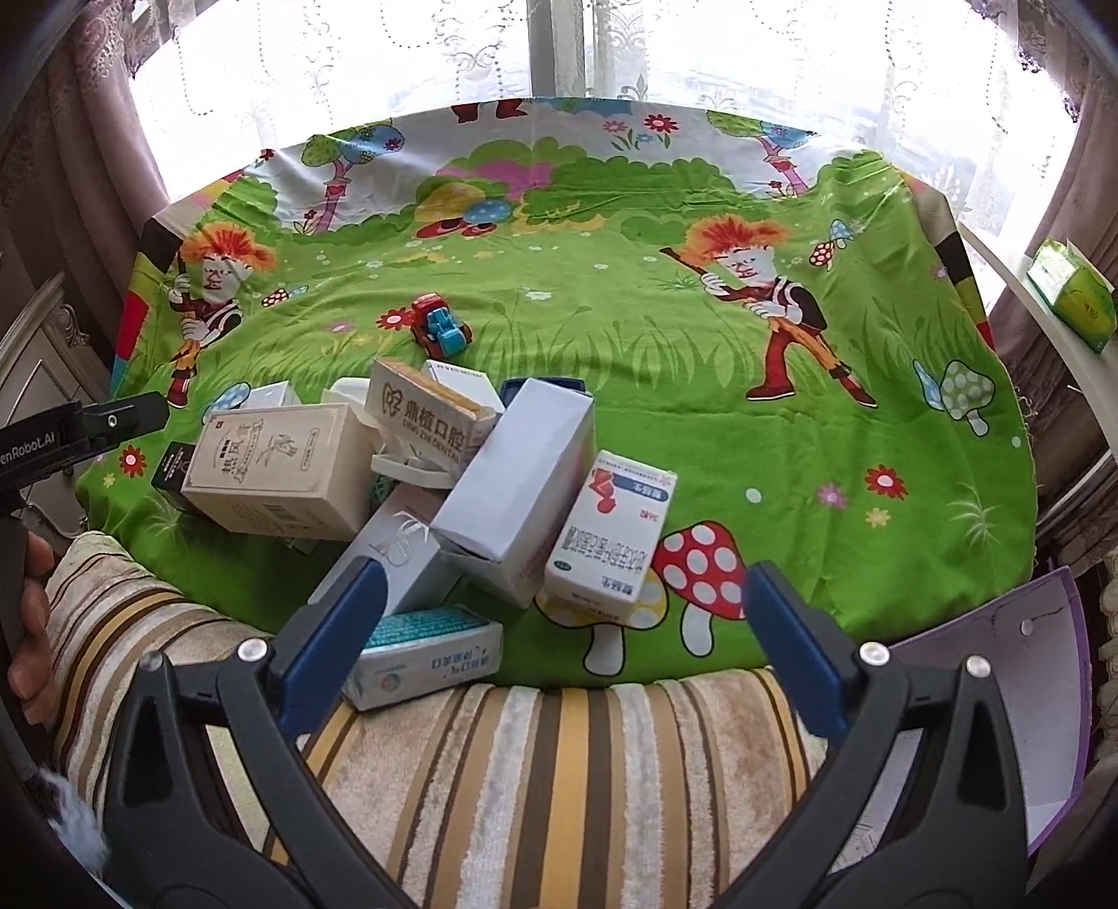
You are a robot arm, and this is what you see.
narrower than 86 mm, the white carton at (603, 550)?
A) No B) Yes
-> B
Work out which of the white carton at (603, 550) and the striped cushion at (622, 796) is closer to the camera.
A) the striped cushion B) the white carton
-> A
